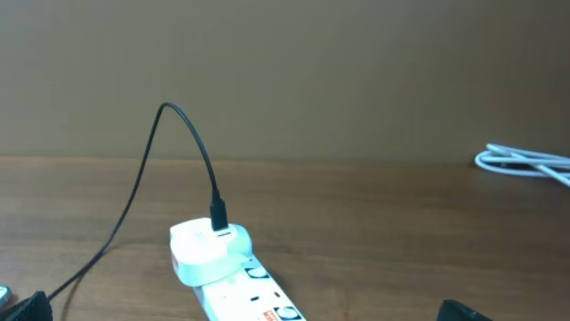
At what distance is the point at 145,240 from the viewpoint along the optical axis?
1.417ft

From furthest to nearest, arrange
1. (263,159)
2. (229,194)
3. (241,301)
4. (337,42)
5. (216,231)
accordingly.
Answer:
(263,159) > (337,42) > (229,194) > (216,231) > (241,301)

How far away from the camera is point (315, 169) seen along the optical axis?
0.622 meters

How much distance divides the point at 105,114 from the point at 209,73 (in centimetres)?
18.5

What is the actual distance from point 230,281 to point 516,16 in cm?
51.7

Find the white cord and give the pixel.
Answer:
(554, 167)

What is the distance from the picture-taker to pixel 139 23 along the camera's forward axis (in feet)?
1.832

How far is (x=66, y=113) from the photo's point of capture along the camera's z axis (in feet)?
2.003

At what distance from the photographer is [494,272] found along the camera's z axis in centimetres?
41.2

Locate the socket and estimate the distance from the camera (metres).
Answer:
[259, 314], 0.307 metres

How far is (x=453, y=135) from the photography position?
0.641 m

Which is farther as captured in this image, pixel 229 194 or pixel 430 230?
pixel 229 194

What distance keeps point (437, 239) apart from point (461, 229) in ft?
0.133

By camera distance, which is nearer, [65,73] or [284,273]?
[284,273]

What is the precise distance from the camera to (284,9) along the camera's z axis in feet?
1.829

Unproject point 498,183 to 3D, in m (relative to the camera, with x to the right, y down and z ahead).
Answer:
(0.298, 0.033, 0.592)

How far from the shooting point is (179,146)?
2.097ft

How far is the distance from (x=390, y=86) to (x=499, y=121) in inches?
6.90

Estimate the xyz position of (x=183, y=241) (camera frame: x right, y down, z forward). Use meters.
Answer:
(-0.089, 0.071, 0.341)
